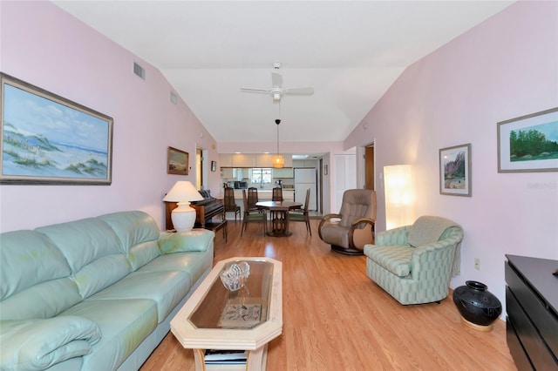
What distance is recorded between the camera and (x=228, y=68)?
11.0 ft

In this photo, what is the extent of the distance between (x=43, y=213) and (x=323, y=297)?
2615 millimetres

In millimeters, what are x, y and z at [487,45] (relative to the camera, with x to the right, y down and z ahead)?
(1963, -1315, 2178)

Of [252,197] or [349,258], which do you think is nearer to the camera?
[349,258]

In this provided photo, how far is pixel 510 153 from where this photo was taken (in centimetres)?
201

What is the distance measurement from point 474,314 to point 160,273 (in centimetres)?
265

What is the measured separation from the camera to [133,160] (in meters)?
2.86

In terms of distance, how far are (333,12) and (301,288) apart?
2.85 metres

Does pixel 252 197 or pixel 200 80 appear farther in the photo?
pixel 252 197

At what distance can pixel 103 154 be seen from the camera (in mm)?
2352

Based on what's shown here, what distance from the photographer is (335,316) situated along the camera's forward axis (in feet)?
7.09

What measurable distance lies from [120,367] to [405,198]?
3.56 metres

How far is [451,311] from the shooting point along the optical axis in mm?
2238

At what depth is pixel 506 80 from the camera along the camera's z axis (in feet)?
6.63

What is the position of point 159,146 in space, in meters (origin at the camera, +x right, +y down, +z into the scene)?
(-1.78, -0.58, 3.46)

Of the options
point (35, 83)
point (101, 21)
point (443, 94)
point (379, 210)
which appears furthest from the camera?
point (379, 210)

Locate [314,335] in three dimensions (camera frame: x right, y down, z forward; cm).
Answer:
(29, 123, 190)

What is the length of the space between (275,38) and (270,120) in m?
2.85

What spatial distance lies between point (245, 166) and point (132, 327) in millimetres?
5878

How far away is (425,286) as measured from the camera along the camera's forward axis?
2.28 metres

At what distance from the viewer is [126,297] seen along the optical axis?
5.24 feet

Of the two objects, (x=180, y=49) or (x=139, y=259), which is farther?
(x=180, y=49)

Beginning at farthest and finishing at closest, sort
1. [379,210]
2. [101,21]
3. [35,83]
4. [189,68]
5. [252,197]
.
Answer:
[252,197], [379,210], [189,68], [101,21], [35,83]
